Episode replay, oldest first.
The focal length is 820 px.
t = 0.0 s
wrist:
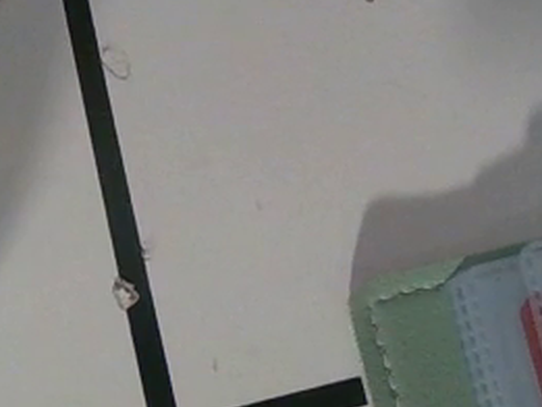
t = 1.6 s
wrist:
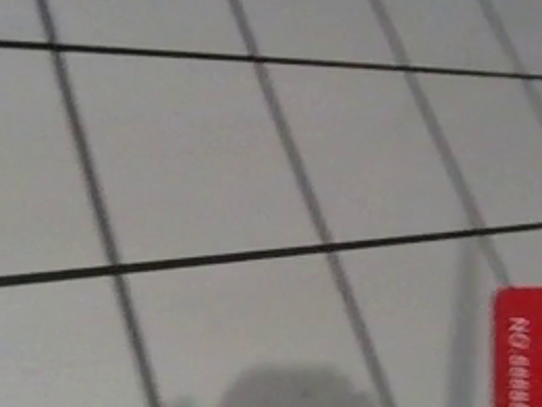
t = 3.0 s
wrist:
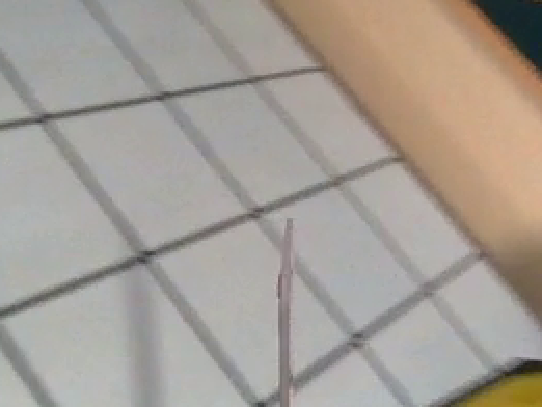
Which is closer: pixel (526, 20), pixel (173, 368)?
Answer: pixel (173, 368)
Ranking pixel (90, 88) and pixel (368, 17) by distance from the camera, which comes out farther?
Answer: pixel (368, 17)
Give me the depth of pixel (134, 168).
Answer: roughly 47.5 cm
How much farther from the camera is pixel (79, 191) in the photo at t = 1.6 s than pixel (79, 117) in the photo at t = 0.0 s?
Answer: 18.3 cm
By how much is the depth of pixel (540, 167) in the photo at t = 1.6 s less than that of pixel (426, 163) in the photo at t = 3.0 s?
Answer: 24.7 cm
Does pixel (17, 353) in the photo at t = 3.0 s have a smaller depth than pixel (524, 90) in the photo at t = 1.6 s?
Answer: yes
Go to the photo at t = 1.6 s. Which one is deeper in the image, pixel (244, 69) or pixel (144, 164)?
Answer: pixel (244, 69)
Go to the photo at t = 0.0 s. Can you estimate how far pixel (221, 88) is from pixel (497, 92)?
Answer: roughly 4.1 cm
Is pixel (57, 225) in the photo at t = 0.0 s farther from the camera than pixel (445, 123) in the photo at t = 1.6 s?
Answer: no
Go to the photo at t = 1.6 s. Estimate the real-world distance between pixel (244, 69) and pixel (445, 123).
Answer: roughly 12.3 cm
